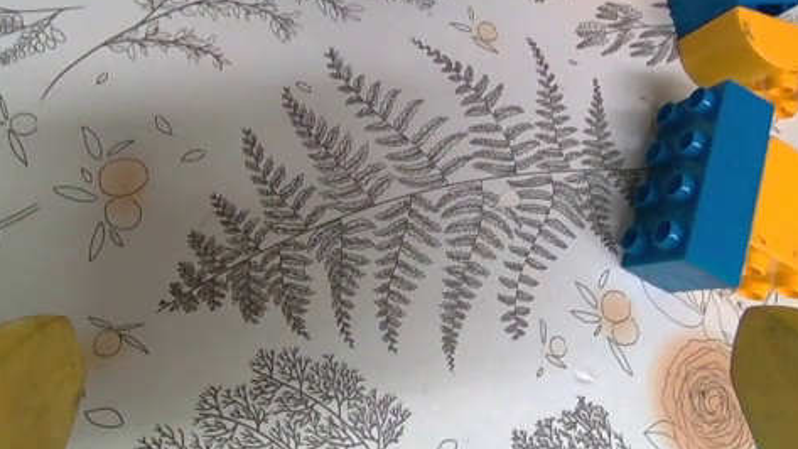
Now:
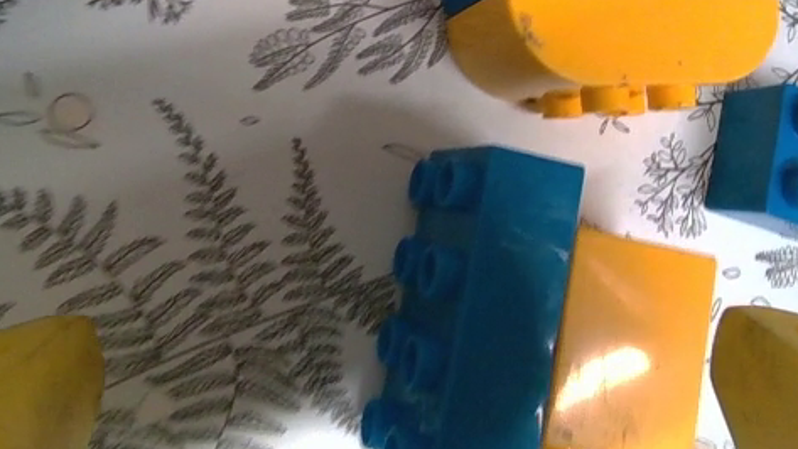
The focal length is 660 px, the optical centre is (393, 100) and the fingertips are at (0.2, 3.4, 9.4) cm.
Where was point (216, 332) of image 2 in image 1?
[545, 168]
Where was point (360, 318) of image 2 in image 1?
[620, 188]
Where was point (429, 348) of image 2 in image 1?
[688, 179]
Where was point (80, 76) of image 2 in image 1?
[493, 15]
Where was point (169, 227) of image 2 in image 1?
[527, 104]
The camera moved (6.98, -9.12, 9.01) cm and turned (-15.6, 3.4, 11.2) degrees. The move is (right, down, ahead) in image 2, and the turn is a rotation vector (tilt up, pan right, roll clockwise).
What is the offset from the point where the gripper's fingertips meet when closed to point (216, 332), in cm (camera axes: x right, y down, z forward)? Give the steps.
In image 1: (545, 168)
Lens distortion: small
Corrected for the turn = (545, 168) rotated by (15.6, -3.4, -11.2) degrees = (499, -39)
Shift in y = -39 - 332 = -371 px
Pixels from centre = -39 - 100 = -139 px
Depth = (focal length * move down - pixels from centre * move ahead) / shift = (660 * (-9.12) - (-139) * 9.01) / (-371) = (-6019.2 - (-1252.39)) / (-371) = -4766.81 / (-371) = 12.8 cm
Right of the camera = (x - centre x) * depth / focal length = (216 - 393) * 12.8 / 660 = -3.4 cm
Down from the camera = (y - centre y) * depth / focal length = (332 - 100) * 12.8 / 660 = 4.5 cm
Offset = (right, down, depth) - fingertips = (-3.4, 4.5, 12.8) - (0.2, 3.4, 9.4) = (-3.6, 1.1, 3.4) cm
Would the fingertips close on that exact spot? no
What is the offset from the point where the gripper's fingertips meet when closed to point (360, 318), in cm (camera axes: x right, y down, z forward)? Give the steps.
In image 1: (620, 188)
Lens distortion: small
Corrected for the turn = (620, 188) rotated by (15.6, -3.4, -11.2) degrees = (574, -34)
Shift in y = -34 - 318 = -352 px
Pixels from centre = -34 - 100 = -134 px
Depth = (focal length * move down - pixels from centre * move ahead) / shift = (660 * (-9.12) - (-134) * 9.01) / (-352) = (-6019.2 - (-1207.34)) / (-352) = -4811.86 / (-352) = 13.7 cm
Right of the camera = (x - centre x) * depth / focal length = (360 - 393) * 13.7 / 660 = -0.7 cm
Down from the camera = (y - centre y) * depth / focal length = (318 - 100) * 13.7 / 660 = 4.5 cm
Offset = (right, down, depth) - fingertips = (-0.7, 4.5, 13.7) - (0.2, 3.4, 9.4) = (-0.9, 1.1, 4.3) cm
Would the fingertips close on that exact spot? no
